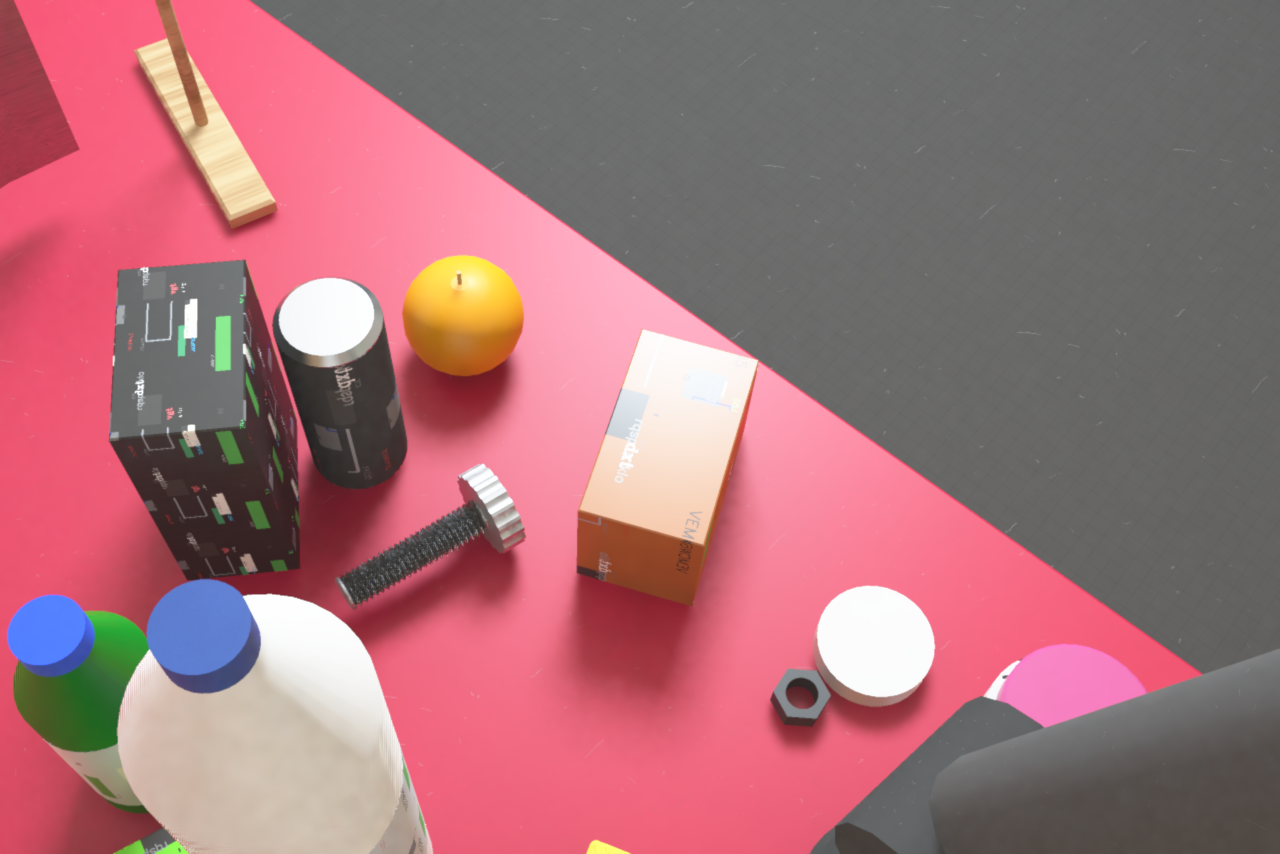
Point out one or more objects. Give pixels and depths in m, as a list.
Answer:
- cap [873,646]: 0.740 m
- box [664,467]: 0.718 m

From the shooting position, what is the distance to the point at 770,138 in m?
1.735

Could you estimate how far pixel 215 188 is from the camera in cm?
87.5

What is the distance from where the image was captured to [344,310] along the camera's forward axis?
68.8cm

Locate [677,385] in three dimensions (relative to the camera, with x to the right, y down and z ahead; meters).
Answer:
(0.020, -0.022, 0.743)

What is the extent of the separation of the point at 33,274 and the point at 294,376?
259mm

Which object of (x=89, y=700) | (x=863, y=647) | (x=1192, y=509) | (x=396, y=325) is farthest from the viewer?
(x=1192, y=509)

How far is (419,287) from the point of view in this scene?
0.791 meters

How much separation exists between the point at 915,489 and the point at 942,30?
1195mm

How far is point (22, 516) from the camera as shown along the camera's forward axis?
772 mm

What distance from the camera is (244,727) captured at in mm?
439

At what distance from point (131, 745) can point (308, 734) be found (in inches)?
2.42

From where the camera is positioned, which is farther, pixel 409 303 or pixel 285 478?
pixel 409 303

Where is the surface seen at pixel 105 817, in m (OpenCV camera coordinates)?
(-0.261, 0.190, 0.694)

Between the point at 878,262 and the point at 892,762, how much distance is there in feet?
3.285

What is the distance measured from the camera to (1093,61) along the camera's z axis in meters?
1.825

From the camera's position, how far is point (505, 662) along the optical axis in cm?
74.3

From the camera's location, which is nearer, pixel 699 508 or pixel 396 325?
pixel 699 508
